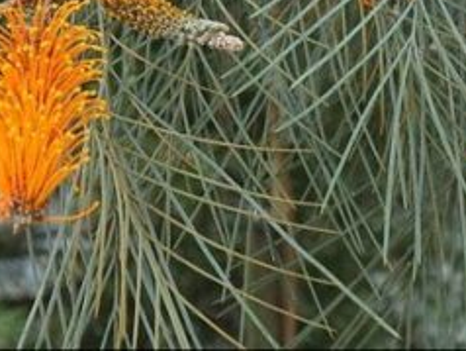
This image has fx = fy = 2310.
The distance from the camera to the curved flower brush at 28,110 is 1.046 metres.
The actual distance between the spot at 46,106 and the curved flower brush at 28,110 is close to 0.010 metres.
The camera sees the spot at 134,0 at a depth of 1.164 metres.
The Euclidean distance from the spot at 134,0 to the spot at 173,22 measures 0.023 metres.
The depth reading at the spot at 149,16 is 1.164 metres.
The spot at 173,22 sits 1.161 metres from the camera.
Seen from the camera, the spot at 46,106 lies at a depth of 1.053 metres.
